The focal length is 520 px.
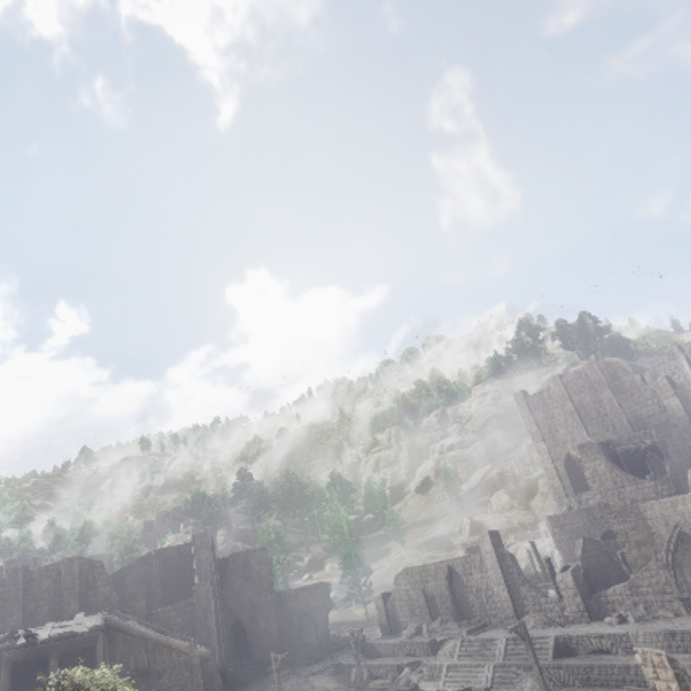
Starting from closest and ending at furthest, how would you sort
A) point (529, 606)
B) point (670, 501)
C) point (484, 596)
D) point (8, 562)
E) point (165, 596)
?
point (670, 501), point (529, 606), point (484, 596), point (165, 596), point (8, 562)

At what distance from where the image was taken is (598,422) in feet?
189

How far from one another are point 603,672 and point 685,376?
39.1 m

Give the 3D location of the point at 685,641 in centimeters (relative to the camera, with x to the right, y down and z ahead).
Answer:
(1705, 1486, 3054)

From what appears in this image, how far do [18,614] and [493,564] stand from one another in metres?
36.8

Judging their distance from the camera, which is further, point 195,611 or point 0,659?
point 195,611

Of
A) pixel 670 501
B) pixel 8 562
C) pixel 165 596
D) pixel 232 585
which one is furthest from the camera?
pixel 8 562

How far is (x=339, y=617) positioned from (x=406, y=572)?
2361 centimetres

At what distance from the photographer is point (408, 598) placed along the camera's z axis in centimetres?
4987

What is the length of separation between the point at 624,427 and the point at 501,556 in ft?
70.3

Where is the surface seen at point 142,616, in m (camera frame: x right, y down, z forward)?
(-16.14, 20.79, 41.30)

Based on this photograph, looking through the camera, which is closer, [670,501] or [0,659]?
[0,659]

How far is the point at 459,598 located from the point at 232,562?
2368 centimetres

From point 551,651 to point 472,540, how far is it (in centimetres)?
5049

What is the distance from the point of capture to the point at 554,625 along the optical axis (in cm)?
3914

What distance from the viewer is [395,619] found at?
50977 mm

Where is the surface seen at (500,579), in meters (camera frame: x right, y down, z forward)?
(11.15, 17.17, 42.64)

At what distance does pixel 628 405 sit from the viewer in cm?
5538

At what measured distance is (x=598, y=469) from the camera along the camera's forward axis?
157 feet

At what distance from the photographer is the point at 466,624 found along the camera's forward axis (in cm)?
4524

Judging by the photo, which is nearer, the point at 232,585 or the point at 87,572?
the point at 87,572

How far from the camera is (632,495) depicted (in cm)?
4588

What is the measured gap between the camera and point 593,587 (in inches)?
1573
